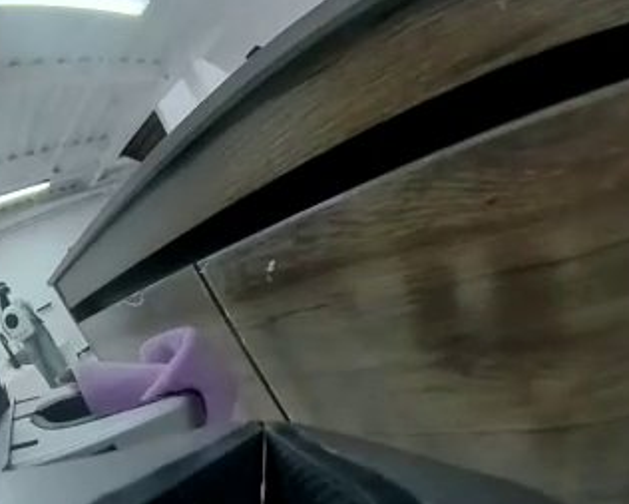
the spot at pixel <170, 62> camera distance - 303.0 centimetres
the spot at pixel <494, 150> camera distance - 14.0 centimetres
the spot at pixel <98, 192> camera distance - 464.2 centimetres
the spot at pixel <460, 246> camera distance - 16.4 centimetres
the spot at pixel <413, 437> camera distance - 23.1 centimetres
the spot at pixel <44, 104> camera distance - 233.3 centimetres
